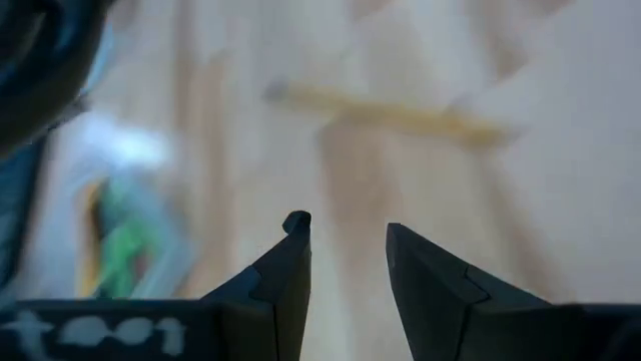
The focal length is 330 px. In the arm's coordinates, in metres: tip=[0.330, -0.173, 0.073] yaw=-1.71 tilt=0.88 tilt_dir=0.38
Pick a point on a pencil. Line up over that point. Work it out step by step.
Pencil: pixel (390, 114)
Where the gripper would land: (419, 267)
Offset right in the image ≈ -0.007 m
Offset up in the image ≈ 0.097 m
Image right, in the arm's axes = (cos(yaw), sin(yaw)) = (cos(-1.71), sin(-1.71)) = (-0.139, -0.990)
Image up, in the arm's axes = (-sin(yaw), cos(yaw)) = (0.990, -0.139)
Move = offset right × image right + offset up × image up = -0.007 × (-0.139, -0.990) + 0.097 × (0.990, -0.139) = (0.097, -0.007) m
Goal = tip + move = (0.330, -0.173) + (0.097, -0.007) = (0.427, -0.180) m
Length of the move = √(0.097² + (-0.007)²) = 0.097 m
Already lined up (within 0.02 m)? 0.097 ≥ 0.02, so no
